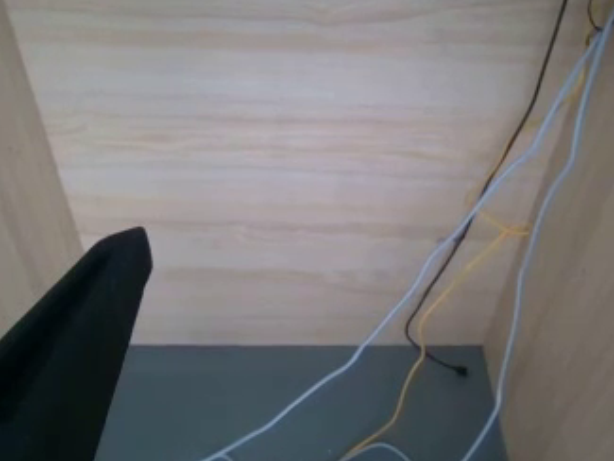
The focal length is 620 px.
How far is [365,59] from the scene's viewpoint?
843 millimetres

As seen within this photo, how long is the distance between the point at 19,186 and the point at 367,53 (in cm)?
47.1

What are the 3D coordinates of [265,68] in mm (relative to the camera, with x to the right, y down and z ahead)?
(-52, -208, 854)

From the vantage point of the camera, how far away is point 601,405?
0.771 metres

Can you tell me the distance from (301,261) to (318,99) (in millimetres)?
311

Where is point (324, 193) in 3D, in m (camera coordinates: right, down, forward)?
(0.029, -0.053, 0.987)

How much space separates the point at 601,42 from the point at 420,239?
40.6 centimetres

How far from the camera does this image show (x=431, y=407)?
3.711 ft

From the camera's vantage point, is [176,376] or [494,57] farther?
[176,376]

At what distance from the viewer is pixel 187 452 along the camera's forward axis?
1.078m

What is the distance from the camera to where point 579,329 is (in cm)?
83.3

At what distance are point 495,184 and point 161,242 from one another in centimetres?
54.7

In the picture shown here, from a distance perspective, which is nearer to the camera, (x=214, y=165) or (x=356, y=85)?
(x=356, y=85)

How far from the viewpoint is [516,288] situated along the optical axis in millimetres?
1058

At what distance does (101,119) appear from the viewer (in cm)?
90.8

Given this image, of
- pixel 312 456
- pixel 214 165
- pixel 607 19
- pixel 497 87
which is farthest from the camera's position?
pixel 312 456

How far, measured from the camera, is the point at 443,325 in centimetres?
119.3

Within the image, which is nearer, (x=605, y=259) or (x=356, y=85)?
(x=605, y=259)

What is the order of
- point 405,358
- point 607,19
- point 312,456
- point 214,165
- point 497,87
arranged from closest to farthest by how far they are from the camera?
1. point 607,19
2. point 497,87
3. point 214,165
4. point 312,456
5. point 405,358

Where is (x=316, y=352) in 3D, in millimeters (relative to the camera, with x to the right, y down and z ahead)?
(21, 239, 1211)

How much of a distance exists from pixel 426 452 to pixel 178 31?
0.776m

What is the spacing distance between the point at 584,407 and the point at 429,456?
0.341 metres

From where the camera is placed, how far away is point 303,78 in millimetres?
863
